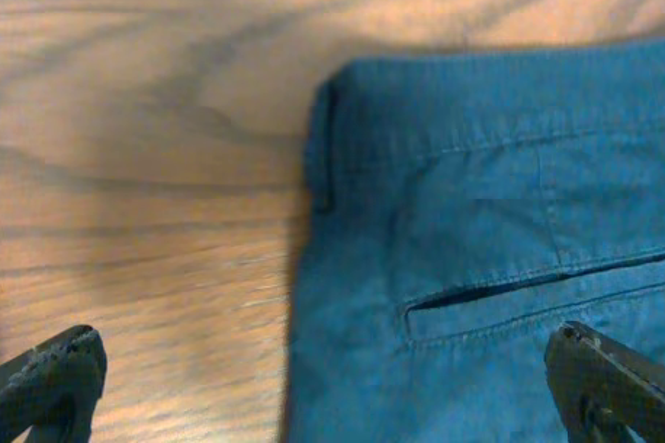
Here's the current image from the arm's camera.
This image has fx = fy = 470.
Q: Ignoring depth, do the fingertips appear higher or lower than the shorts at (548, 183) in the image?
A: Lower.
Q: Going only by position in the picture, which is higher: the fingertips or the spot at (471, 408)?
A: The fingertips.
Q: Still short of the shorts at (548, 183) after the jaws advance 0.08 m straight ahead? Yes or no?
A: Yes.
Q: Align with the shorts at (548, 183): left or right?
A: Right.
